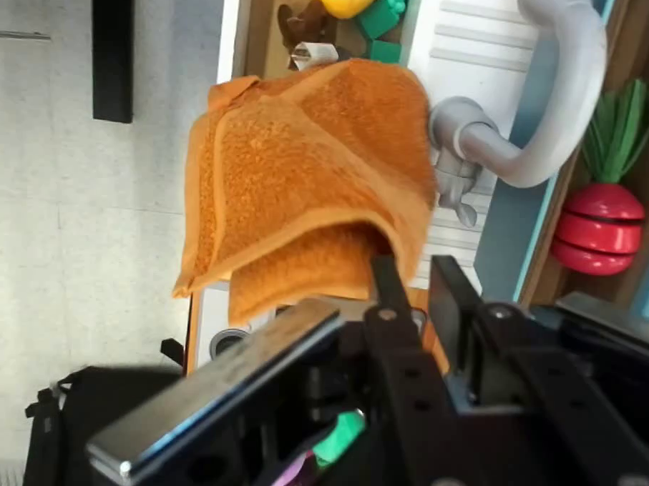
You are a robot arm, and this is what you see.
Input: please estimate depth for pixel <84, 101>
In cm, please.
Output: 100.8 centimeters
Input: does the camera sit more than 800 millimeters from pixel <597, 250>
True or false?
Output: False
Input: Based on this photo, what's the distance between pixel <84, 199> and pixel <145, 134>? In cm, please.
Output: 19.1 centimeters
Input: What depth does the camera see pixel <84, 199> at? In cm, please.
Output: 107.7 centimeters
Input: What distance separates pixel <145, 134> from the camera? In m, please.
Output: 1.032 meters
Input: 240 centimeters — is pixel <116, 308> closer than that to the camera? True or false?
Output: True
